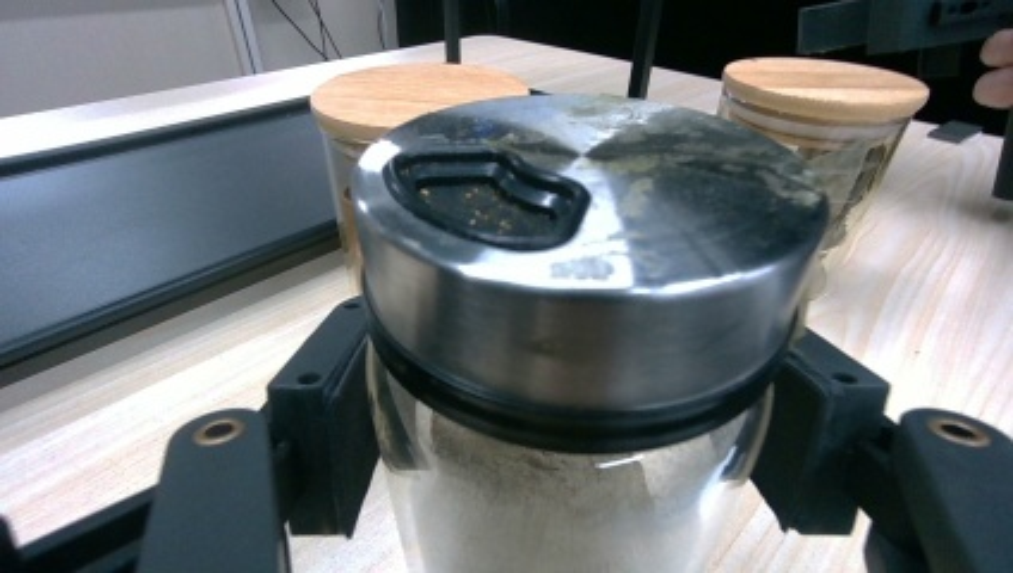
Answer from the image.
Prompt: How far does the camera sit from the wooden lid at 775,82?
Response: 9 inches.

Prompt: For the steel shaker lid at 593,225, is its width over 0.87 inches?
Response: Yes.

